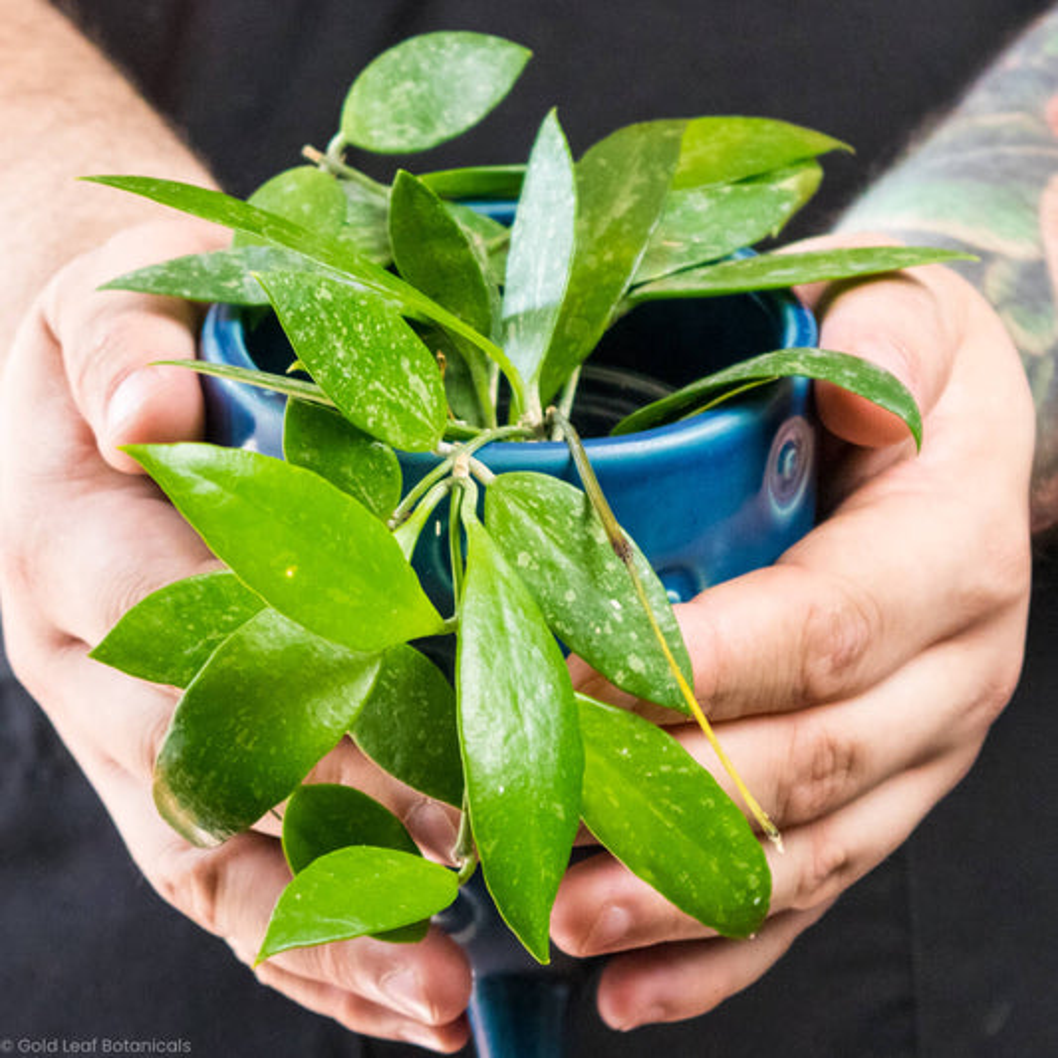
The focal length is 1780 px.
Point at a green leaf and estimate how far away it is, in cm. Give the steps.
Pixel: (517, 739)
Opposite edges: (465, 505), (540, 961)
Size in the image = √((540 - 465)² + (961 - 505)²) = 462 px
Physical size ≈ 7.2 cm
Depth = focal length · physical size / size in the image = 1780 · 7.2 / 462 = 27.7 cm
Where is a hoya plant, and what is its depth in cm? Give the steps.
Pixel: (515, 542)
Opposite edges: (388, 931), (523, 50)
Size in the image = √((523 - 388)² + (931 - 50)²) = 891 px
Physical size ≈ 15.1 cm
Depth = focal length · physical size / size in the image = 1780 · 15.1 / 891 = 30.2 cm
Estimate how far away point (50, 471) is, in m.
0.438
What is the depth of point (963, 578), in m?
0.412
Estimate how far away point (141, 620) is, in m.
0.292
